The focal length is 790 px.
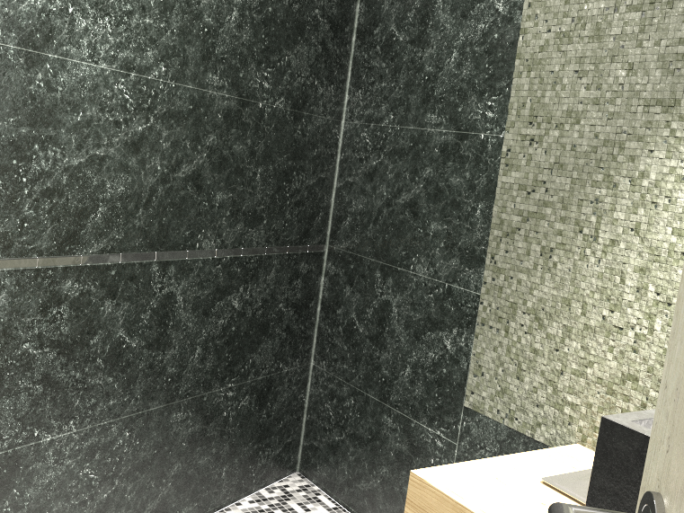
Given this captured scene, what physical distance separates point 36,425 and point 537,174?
1.69 meters

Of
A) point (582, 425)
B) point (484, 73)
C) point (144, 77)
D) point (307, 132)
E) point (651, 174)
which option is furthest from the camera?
point (307, 132)

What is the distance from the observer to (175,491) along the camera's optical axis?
297 centimetres

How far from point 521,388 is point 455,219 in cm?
67

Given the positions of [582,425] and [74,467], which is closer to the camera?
[582,425]

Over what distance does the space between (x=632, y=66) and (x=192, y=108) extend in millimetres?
1416

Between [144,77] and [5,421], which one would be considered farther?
[144,77]

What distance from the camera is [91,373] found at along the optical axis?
8.31 feet

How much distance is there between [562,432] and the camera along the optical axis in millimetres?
2347

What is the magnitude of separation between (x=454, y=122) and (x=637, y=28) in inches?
32.1

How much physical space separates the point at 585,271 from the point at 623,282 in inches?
5.7

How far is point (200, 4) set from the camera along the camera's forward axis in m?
2.65

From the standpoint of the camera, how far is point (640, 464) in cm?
140

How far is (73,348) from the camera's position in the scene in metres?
2.45

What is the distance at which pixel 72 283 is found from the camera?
2411mm

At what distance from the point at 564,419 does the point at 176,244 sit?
1.41 meters

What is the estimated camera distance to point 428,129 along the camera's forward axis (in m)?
2.98

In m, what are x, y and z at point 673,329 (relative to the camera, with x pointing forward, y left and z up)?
(0.63, -0.28, -0.06)

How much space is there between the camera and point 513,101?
8.51 feet

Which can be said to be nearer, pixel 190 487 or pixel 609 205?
pixel 609 205

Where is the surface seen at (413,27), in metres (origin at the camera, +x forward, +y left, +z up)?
(3.09, -0.29, 0.90)

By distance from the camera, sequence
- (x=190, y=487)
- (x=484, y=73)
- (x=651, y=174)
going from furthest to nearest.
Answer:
(x=190, y=487) > (x=484, y=73) > (x=651, y=174)

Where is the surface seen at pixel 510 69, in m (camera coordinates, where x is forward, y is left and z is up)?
(2.62, -0.57, 0.63)
